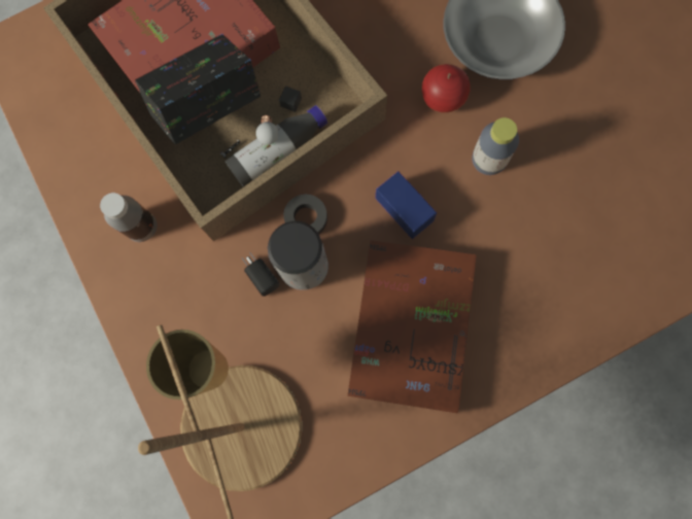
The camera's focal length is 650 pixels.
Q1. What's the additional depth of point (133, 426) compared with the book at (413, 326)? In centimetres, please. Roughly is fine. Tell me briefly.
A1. Approximately 71 cm.

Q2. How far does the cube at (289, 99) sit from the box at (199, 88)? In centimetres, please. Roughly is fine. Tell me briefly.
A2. Best guess: 15 cm.

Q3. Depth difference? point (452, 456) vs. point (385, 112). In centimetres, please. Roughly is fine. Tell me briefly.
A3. About 59 cm.

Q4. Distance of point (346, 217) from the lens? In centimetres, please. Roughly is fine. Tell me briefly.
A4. About 91 cm.

